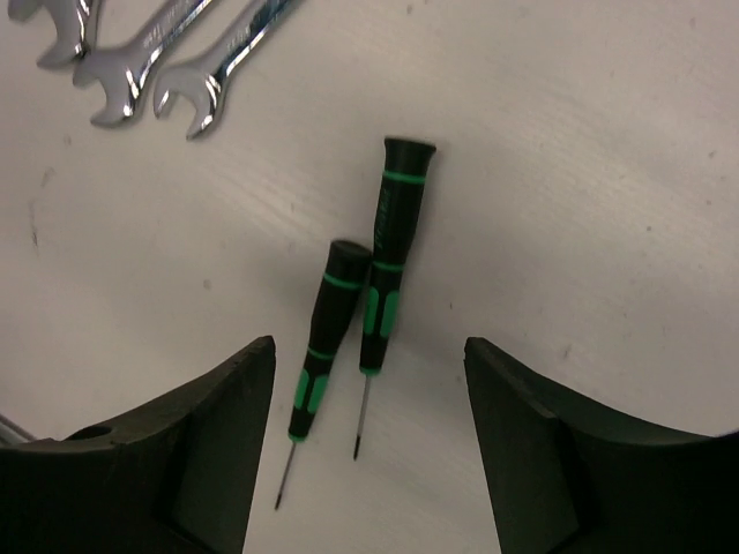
> Reading the picture like a line of English text, which of the screwdriver at 348,266 or the silver wrench at 75,16 would you reach first?
A. the screwdriver B. the silver wrench
B
> Which direction, left or right, should a viewer glance to move from the silver wrench at 75,16 over to the screwdriver at 348,266 in this picture?
A. right B. left
A
> Using the usual image convention with the origin at the top-left corner, which has a greater row index: the screwdriver at 348,266 or the silver wrench at 75,16?
A. the screwdriver B. the silver wrench
A
